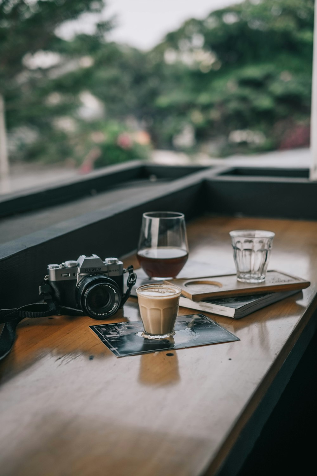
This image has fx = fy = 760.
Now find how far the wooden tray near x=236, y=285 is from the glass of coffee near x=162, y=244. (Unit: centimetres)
A string stretched from the glass of coffee near x=162, y=244 to the wooden tray near x=236, y=285 would measure 13.4 centimeters.

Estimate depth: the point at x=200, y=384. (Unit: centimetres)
The distance from the camera to the point at x=200, y=384 comes out to 88.0 centimeters.

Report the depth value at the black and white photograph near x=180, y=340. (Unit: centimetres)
The photo places the black and white photograph near x=180, y=340 at a depth of 98.2 centimeters.

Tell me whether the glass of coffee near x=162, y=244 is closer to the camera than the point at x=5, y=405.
No

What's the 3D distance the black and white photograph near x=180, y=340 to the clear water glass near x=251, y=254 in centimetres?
The segment joining the black and white photograph near x=180, y=340 and the clear water glass near x=251, y=254 has a length of 22.5 centimeters.

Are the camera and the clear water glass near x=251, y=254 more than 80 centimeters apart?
Yes

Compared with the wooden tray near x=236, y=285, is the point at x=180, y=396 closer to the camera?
Yes

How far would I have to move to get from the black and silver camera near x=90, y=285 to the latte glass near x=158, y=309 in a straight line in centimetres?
A string stretched from the black and silver camera near x=90, y=285 to the latte glass near x=158, y=309 would measure 11.4 centimeters.

